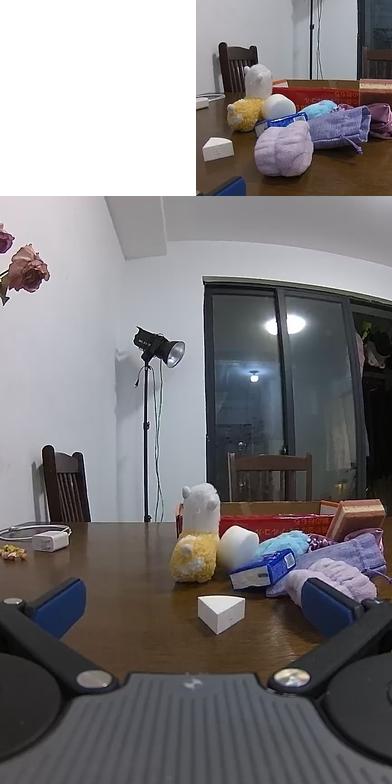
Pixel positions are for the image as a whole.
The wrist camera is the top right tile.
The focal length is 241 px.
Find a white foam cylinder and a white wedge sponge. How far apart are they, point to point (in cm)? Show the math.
White foam cylinder: at (278, 106), depth ≈ 43.4 cm
White wedge sponge: at (218, 148), depth ≈ 30.3 cm
Difference across the image ≈ 8.8 cm
Depth difference = 43.4 − 30.3 = 13.1 cm
Distance = √(difference across the image² + depth difference²) = √(8.8² + 13.1²) = 15.8 cm
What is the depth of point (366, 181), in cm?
25.5
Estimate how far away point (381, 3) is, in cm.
208.4
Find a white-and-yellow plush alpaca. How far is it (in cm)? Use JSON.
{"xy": [252, 101], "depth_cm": 43.9}
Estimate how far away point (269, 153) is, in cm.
24.7
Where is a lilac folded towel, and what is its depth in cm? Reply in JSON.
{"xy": [284, 149], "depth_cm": 24.7}
